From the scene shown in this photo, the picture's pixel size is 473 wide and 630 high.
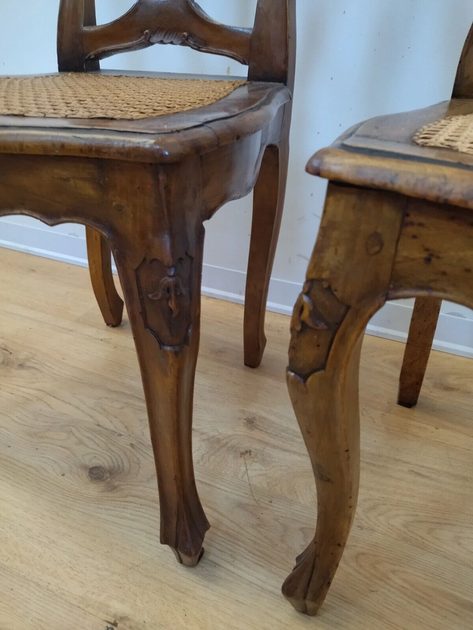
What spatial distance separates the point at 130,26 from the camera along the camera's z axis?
86 cm

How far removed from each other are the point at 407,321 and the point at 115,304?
2.27ft

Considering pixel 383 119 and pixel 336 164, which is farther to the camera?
pixel 383 119

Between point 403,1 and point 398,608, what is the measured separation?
39.1 inches

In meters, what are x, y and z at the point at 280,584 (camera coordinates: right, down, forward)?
(0.06, 0.36, 0.64)

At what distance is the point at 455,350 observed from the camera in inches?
43.6

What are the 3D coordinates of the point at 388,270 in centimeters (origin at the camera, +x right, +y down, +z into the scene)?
(11, -3, 36)

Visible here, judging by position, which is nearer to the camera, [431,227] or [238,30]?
[431,227]

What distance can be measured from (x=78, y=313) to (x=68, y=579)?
0.72 metres

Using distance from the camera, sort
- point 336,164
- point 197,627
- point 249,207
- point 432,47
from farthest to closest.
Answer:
point 249,207
point 432,47
point 197,627
point 336,164

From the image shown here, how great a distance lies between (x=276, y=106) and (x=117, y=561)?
0.66m

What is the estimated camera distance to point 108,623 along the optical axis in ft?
1.95

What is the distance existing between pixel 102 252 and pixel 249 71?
1.63ft

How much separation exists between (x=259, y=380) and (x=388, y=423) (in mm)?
271

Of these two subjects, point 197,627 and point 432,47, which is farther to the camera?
point 432,47

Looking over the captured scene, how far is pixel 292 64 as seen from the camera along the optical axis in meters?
0.80

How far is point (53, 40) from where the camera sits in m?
1.24

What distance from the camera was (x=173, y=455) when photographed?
1.89 feet

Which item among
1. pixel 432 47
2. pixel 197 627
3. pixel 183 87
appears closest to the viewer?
pixel 197 627

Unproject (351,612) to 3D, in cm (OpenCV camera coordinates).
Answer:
(15, 38, 61)

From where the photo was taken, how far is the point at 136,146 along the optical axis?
0.41 metres

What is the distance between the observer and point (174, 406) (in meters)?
0.54

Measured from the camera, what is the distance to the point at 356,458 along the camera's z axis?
491 millimetres
